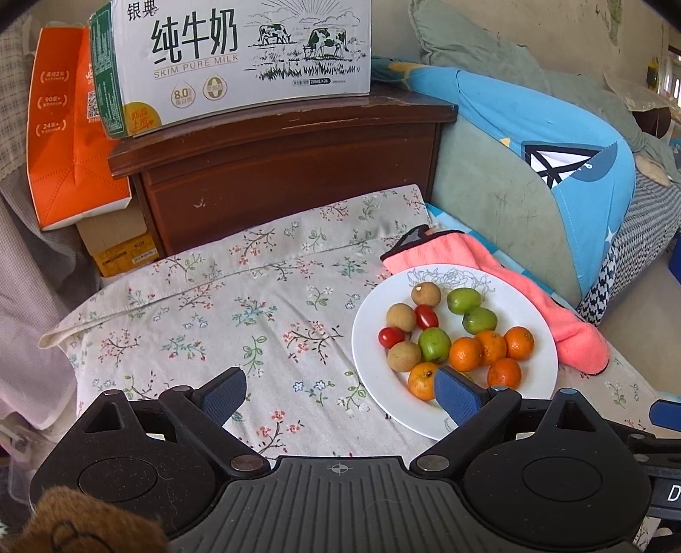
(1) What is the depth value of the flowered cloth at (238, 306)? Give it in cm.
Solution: That's 33.8 cm.
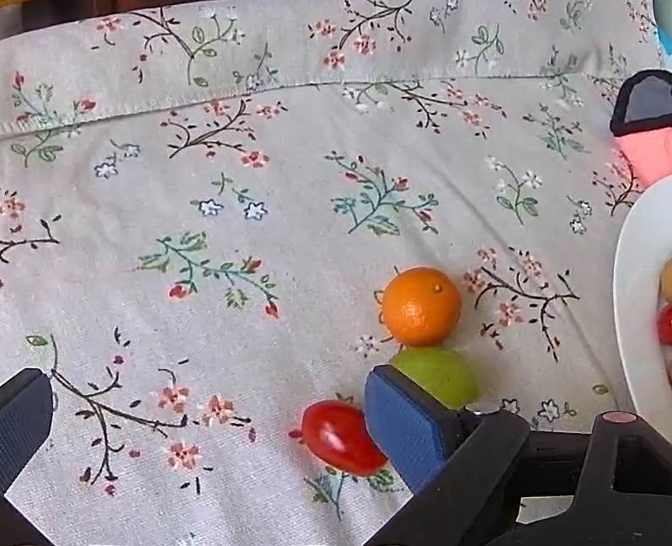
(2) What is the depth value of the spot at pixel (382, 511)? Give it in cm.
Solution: That's 20.3 cm.
